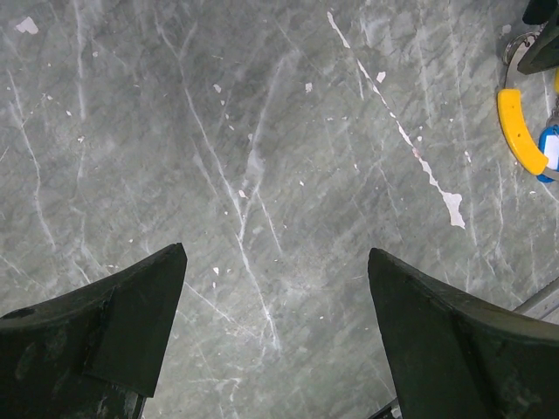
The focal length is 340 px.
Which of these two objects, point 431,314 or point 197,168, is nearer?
point 431,314

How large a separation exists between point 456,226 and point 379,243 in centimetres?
7.2

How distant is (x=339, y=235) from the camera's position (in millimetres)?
292

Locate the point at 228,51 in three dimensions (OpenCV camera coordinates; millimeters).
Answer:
(-38, -120, 255)

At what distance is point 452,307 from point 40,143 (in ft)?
0.940

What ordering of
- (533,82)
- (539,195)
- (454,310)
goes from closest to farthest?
(454,310), (533,82), (539,195)

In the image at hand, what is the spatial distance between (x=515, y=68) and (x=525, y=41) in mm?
20

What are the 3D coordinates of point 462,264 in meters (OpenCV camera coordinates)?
(0.168, 0.049, 0.311)

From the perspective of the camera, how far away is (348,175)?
11.14 inches

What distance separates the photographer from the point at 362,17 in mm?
262

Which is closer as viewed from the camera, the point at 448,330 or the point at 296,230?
the point at 448,330

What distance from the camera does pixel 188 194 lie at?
0.889ft

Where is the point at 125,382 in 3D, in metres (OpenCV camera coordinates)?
(-0.046, 0.052, 0.102)

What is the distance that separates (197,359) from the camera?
29.8cm

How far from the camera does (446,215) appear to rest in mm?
300

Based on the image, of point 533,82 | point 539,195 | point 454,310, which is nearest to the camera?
point 454,310

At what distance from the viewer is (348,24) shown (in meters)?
0.261

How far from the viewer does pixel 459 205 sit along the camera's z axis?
11.79 inches

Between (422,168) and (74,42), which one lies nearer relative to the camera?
(74,42)

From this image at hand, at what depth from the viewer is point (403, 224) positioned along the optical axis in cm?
29.7

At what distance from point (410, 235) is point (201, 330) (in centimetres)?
19.9

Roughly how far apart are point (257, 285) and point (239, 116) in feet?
0.459

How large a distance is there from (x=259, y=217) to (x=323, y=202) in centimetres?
5.4
